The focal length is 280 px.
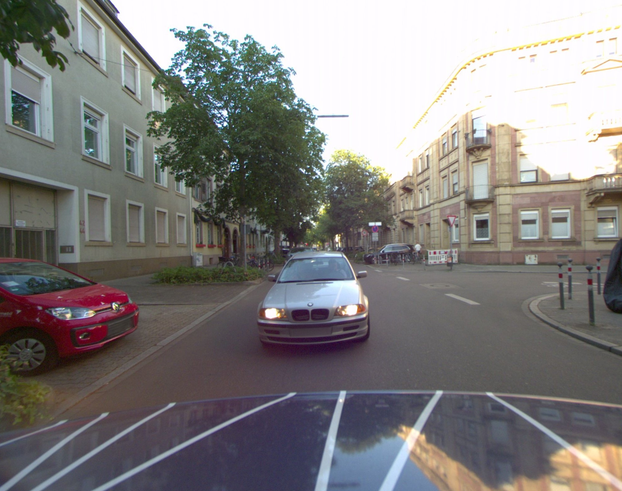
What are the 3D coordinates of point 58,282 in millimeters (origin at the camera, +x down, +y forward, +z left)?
(610, 5154, 4016)

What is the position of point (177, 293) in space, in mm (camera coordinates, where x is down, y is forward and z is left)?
(1775, 11196, 4796)

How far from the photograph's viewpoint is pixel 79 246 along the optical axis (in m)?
12.3

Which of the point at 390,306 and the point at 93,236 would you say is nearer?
the point at 390,306

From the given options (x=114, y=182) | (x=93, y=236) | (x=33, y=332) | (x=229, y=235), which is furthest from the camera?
(x=229, y=235)

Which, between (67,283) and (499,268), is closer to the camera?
(67,283)

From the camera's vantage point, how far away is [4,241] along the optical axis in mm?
10354

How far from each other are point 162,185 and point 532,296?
1982 cm

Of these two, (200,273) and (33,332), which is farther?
(200,273)

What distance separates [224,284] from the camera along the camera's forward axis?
12360mm

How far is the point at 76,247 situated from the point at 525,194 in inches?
908

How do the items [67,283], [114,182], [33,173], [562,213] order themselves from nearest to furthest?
[67,283] → [33,173] → [114,182] → [562,213]

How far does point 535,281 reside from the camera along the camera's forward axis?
35.4ft

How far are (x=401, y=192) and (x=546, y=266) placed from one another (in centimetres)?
2029

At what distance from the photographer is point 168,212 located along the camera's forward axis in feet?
62.6

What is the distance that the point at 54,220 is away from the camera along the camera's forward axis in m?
12.0

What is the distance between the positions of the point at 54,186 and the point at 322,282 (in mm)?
10990

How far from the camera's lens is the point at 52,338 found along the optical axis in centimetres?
392

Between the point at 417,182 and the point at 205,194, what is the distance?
66.2 feet

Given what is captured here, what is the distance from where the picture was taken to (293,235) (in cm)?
3911

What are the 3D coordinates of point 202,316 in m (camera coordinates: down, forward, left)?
(1.79, 7.57, 2.66)

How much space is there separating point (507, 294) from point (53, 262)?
1642cm

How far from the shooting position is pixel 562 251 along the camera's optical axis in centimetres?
1559
